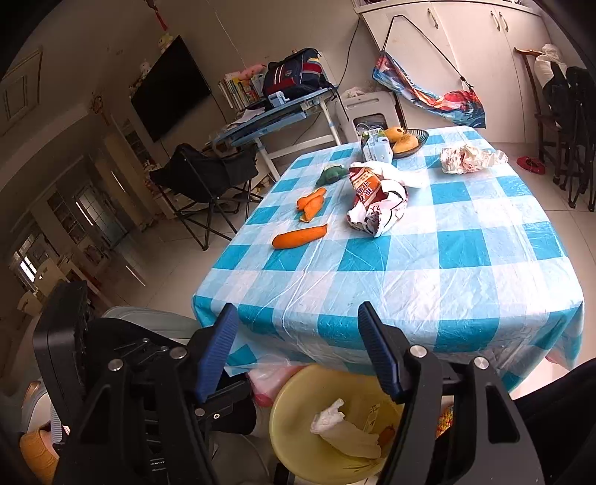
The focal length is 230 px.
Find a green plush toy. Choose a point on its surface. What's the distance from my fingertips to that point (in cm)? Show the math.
Where the fingertips would meet: at (300, 313), depth: about 12.9 cm
Green plush toy: at (332, 174), depth: about 39.7 cm
Ahead = object depth - fingertip depth = 39.7 - 12.9 = 26.8 cm
Right of the fingertips: about 6.0 cm
Down from the fingertips: about -17.4 cm
Total distance = sqrt(ahead^2 + right^2 + down^2) = sqrt(26.8^2 + 6.0^2 + (-17.4)^2) = 32.5 cm
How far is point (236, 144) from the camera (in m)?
1.349
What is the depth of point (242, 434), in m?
0.394
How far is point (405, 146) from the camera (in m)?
0.366
